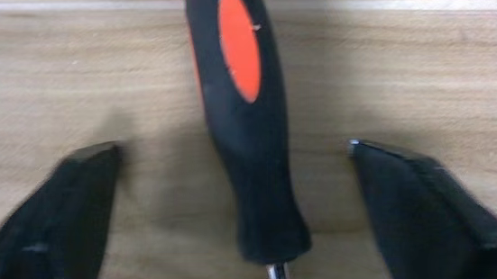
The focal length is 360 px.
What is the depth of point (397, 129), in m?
0.111
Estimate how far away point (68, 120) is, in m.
0.116
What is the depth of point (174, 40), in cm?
12.1
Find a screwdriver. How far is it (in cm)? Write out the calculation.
Location: (239, 76)
Edges: (216, 149), (287, 135)
Span in the image = sqrt((287 - 216)^2 + (149 - 135)^2) = 72 px
Actual span ≈ 2.0 cm
Depth = focal length * actual span / span in the image = 360 * 2.0 / 72 = 10.0 cm
